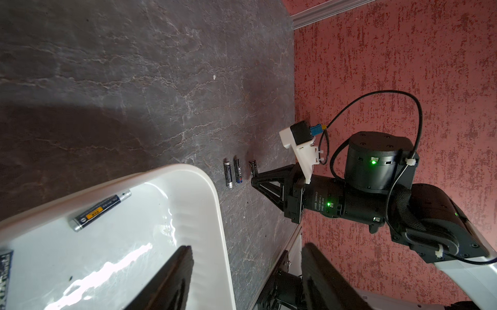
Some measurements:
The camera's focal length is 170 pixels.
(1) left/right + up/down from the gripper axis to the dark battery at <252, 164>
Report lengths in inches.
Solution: 0.5in right, 3.9in down
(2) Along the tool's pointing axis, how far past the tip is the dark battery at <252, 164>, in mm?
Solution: 260mm
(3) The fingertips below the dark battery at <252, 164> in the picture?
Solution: yes
